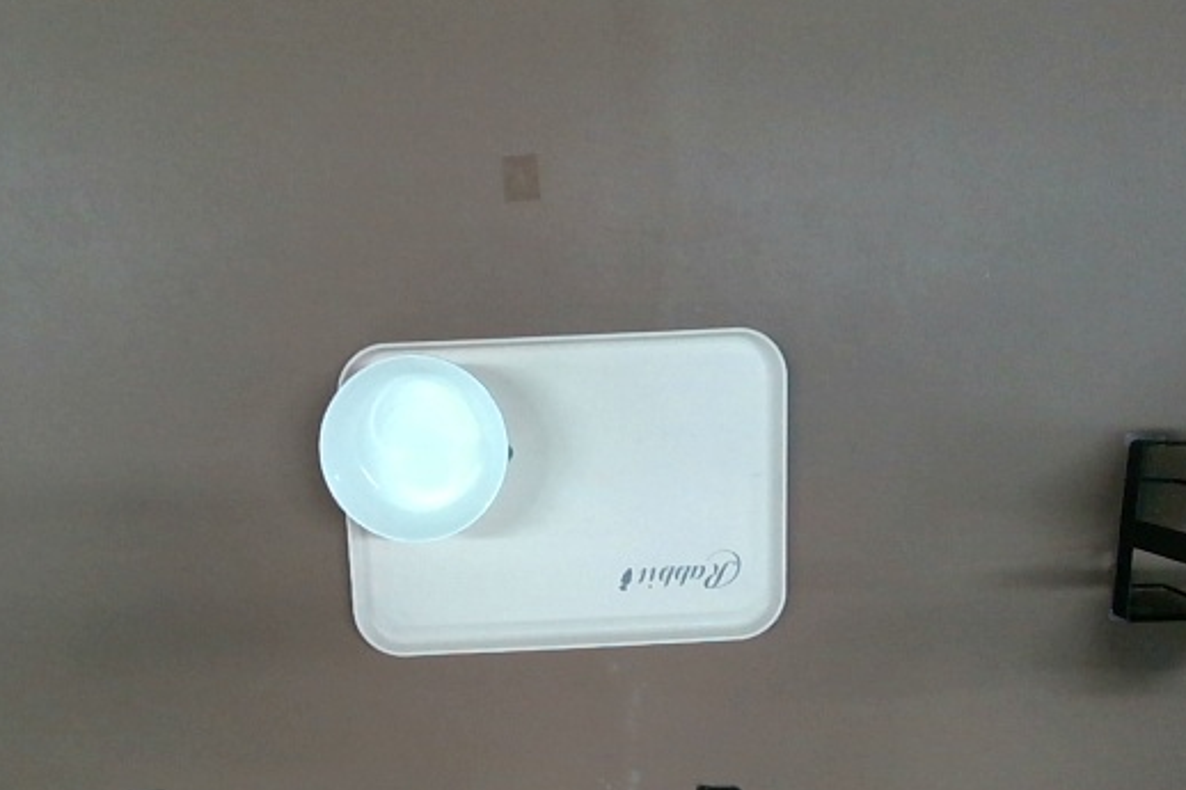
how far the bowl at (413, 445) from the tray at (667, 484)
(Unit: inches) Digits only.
7.0
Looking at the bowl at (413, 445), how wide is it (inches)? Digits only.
4.8
